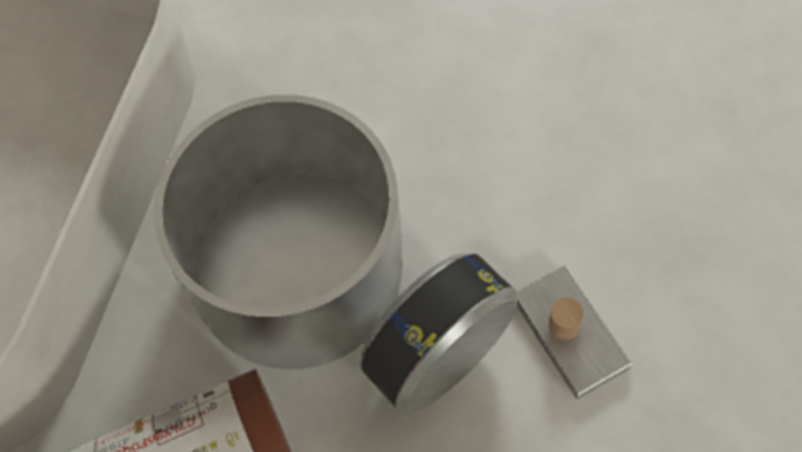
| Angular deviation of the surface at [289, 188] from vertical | 90 degrees |
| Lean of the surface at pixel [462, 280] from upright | 65 degrees |
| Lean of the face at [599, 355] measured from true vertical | 90 degrees |
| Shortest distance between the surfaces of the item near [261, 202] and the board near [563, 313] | 6 cm |
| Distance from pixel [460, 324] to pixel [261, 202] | 17 cm |
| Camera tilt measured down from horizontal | 66 degrees |
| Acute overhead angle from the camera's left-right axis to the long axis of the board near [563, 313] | 61 degrees |
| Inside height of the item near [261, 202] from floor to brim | 8 cm |
